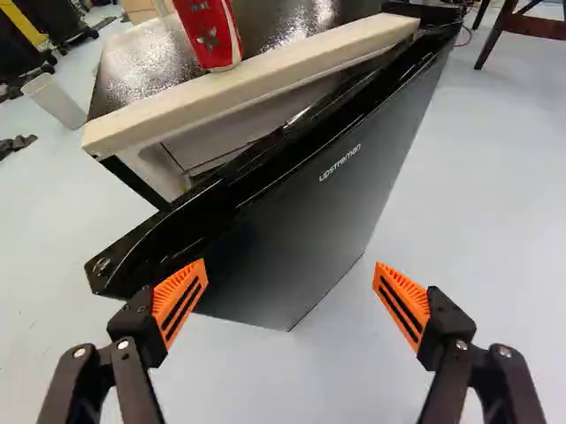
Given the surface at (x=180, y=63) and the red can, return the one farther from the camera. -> The surface at (x=180, y=63).
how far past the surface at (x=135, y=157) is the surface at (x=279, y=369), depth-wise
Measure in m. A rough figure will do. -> 0.51 m.
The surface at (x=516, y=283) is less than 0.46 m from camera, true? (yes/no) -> No.
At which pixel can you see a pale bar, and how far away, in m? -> (x=265, y=79), 0.25 m
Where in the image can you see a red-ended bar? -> I can't find the red-ended bar in this picture.
